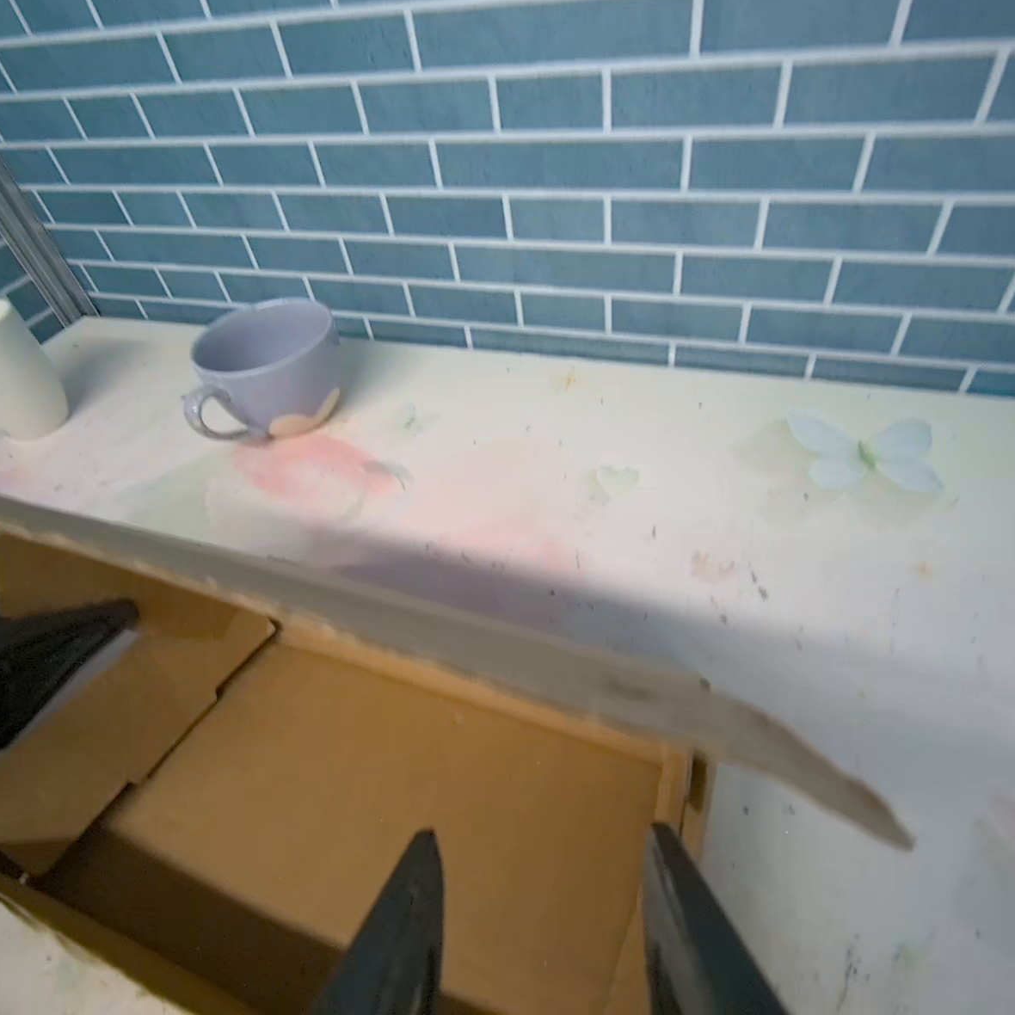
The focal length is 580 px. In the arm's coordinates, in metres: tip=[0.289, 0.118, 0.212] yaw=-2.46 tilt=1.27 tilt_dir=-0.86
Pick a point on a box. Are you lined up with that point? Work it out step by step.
Box: at (316, 716)
Going straight down, the gripper lands: below the image
Gap right in the image ≈ -0.141 m
Gap up in the image ≈ 0.137 m
Image right, in the arm's axes = (cos(yaw), sin(yaw)) = (cos(-2.46), sin(-2.46)) = (-0.777, -0.630)
Image up, in the arm's axes = (-sin(yaw), cos(yaw)) = (0.630, -0.777)
Move = gap right * image right + gap up * image up = -0.141 * (-0.777, -0.630) + 0.137 * (0.630, -0.777) = (0.196, -0.018) m
New position = tip + move = (0.289, 0.118) + (0.196, -0.018) = (0.485, 0.100) m
Distance to move = sqrt(0.196^2 + (-0.018)^2) = 0.197 m
Lined up (within 0.02 m)? 0.197 >= 0.02, so no
